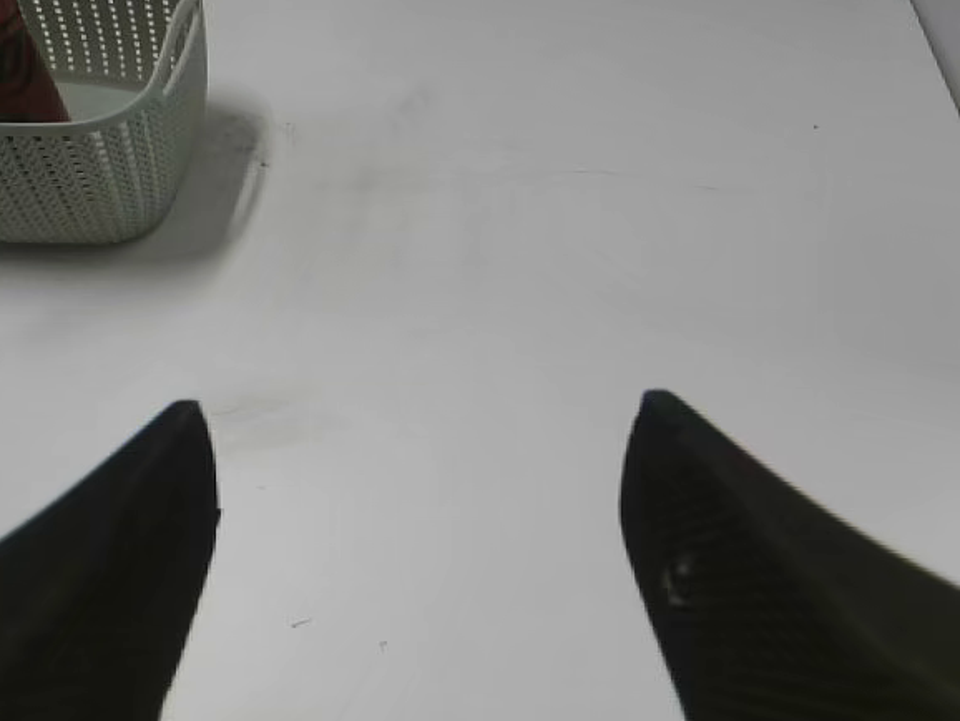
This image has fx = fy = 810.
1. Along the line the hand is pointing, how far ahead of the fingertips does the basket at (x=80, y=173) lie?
9.2 inches.
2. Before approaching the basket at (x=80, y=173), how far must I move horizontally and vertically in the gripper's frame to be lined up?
5.4 inches to the left, 0.9 inches down.
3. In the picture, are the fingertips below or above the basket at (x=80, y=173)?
Below.
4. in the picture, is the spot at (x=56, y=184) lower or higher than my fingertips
Higher.
